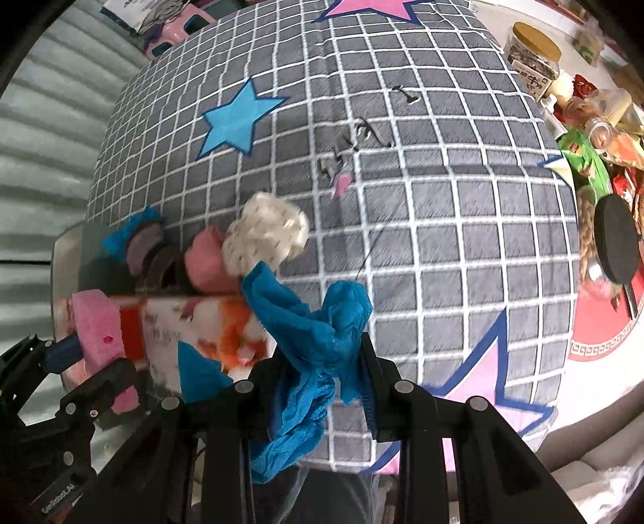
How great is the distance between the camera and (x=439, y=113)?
196 mm

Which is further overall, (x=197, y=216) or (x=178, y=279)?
(x=197, y=216)

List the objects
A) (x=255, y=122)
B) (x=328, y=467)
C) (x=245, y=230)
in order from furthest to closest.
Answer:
(x=255, y=122) > (x=328, y=467) > (x=245, y=230)

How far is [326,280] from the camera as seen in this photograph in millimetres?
221

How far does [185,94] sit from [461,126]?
1.298ft

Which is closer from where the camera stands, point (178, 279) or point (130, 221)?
point (178, 279)

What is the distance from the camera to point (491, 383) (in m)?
0.180

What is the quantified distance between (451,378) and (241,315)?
7.37 inches

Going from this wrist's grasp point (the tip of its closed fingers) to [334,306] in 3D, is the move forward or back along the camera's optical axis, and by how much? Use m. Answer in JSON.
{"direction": "back", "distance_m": 0.022}

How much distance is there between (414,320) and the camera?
20.3cm

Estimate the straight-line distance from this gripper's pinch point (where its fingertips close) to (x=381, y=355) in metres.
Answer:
0.099

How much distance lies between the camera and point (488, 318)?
0.608 ft

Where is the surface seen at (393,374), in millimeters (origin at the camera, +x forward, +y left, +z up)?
(88, -27, -38)

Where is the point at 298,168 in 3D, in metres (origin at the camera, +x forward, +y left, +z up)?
(0.228, 0.026, 0.105)

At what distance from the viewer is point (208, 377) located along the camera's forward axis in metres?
0.092

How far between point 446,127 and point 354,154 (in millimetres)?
100

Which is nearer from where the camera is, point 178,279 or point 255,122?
point 178,279

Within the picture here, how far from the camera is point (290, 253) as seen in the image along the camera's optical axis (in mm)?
200

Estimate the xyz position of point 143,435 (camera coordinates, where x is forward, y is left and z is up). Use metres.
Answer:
(0.048, 0.055, -0.048)

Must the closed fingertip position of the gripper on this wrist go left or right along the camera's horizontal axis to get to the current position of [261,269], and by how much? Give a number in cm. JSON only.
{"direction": "left", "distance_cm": 2.5}

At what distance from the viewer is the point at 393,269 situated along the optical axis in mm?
208

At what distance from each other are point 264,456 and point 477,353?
0.632 ft

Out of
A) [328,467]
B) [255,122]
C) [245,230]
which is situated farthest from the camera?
[255,122]

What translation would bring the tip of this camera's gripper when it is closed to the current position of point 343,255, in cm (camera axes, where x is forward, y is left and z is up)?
(8.8, -1.6, 5.4)

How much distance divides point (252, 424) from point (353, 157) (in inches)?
8.74

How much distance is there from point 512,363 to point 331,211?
8.93 inches

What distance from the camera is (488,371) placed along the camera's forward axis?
0.596 feet
